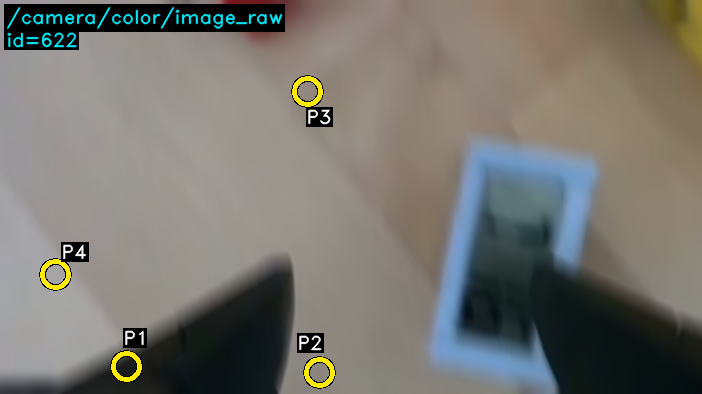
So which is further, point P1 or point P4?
point P4

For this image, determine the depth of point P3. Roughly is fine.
6 inches

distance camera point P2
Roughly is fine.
6 inches

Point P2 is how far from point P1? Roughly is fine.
4 inches

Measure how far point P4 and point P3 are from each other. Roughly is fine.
4 inches

